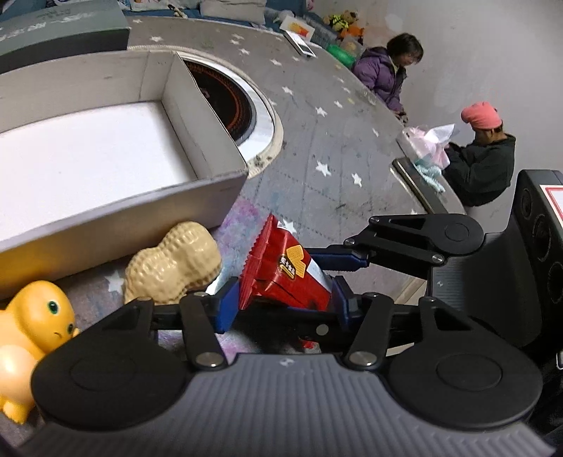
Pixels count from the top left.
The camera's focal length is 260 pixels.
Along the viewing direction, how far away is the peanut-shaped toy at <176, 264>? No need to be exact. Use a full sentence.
The peanut-shaped toy at <176, 264> appears at a camera distance of 139 millimeters.
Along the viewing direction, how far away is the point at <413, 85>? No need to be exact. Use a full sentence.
The point at <413, 85> appears at a camera distance of 1692 millimeters.
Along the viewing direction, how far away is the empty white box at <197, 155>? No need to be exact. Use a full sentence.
The empty white box at <197, 155> appears at a camera distance of 213 millimeters.
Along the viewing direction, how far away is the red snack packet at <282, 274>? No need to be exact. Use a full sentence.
The red snack packet at <282, 274> appears at a camera distance of 146 millimeters.
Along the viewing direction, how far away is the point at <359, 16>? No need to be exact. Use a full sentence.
The point at <359, 16> appears at a camera distance of 1736 millimeters.
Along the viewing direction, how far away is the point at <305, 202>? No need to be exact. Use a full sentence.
The point at <305, 202> appears at a camera distance of 271 millimeters.
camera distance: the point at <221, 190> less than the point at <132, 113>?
yes
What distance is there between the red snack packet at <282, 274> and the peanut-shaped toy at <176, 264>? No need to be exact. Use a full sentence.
The red snack packet at <282, 274> and the peanut-shaped toy at <176, 264> are 61 millimeters apart.
